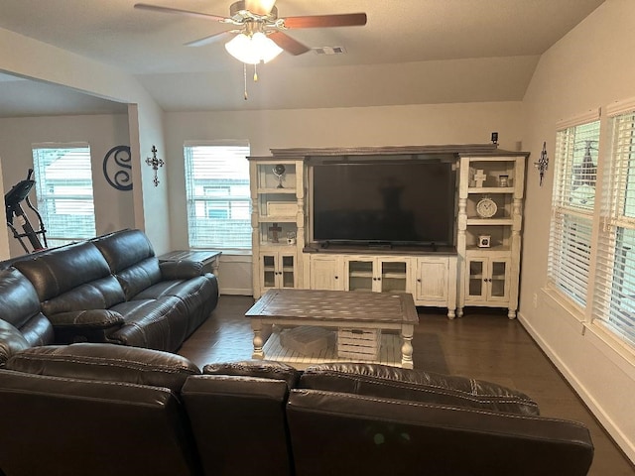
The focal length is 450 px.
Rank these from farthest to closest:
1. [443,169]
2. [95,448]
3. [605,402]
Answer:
[443,169] → [605,402] → [95,448]

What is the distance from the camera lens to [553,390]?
3.27 metres

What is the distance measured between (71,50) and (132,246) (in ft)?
6.06

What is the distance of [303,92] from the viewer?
199 inches

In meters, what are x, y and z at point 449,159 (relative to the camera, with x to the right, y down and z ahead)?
(1.49, -0.89, 5.05)

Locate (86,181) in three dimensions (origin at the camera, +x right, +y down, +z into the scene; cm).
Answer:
(-313, -76, 608)

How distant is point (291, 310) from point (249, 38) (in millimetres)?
1955

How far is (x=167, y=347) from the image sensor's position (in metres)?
3.70

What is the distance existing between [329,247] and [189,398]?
3.89 meters

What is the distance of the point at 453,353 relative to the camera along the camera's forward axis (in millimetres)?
3908

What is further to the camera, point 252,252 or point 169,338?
point 252,252

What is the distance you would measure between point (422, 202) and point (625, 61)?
251 centimetres

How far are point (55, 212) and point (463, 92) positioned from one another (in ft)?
18.3

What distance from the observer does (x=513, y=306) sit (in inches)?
189

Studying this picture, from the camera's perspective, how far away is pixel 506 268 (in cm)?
480

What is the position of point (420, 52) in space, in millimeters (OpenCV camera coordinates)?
(941, -1705, 4105)

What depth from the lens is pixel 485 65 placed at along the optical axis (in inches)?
174

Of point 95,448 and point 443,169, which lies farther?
point 443,169

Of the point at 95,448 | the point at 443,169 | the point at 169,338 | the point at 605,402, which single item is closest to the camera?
the point at 95,448

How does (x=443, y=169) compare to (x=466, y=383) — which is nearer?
(x=466, y=383)

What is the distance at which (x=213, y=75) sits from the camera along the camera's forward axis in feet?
16.1

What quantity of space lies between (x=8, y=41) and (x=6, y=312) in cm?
216

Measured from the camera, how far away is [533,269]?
4379 millimetres
